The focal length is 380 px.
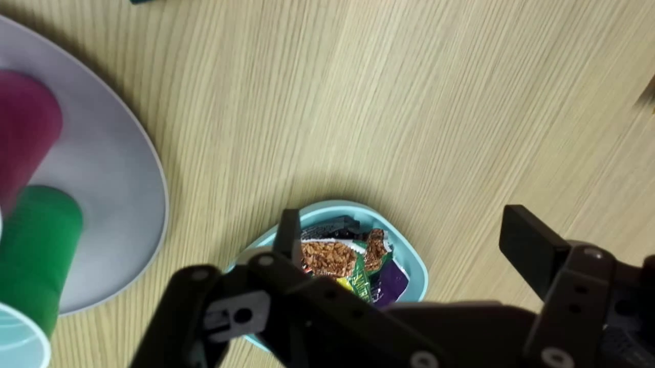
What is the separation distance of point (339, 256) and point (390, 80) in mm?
161

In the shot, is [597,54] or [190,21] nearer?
[190,21]

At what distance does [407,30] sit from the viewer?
0.276 m

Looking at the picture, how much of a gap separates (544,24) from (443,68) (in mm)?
82

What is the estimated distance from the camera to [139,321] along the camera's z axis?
0.381 metres

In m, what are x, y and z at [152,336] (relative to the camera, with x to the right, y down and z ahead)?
(-0.041, 0.035, 0.086)

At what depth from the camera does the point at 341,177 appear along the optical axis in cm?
33.2

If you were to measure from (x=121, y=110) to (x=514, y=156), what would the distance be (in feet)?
1.088

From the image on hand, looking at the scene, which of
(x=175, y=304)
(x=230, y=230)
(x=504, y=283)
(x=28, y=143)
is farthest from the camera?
(x=504, y=283)

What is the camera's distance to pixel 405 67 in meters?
0.290

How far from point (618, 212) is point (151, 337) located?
0.479 m

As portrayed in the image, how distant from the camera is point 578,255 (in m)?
0.117

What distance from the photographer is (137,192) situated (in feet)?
0.988

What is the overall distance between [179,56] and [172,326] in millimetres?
222

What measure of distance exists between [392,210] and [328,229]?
0.066 m

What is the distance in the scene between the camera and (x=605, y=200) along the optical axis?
39.5cm

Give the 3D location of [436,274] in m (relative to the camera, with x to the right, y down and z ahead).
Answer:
(0.118, 0.100, 0.416)

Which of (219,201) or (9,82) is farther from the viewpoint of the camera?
(219,201)

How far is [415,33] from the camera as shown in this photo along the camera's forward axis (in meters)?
0.279

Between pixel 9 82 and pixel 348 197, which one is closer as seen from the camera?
pixel 9 82

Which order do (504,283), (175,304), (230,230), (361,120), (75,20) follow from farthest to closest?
(504,283)
(230,230)
(361,120)
(75,20)
(175,304)

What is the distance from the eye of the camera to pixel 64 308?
1.132 feet

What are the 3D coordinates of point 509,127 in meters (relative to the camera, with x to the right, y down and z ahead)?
(0.159, -0.051, 0.333)
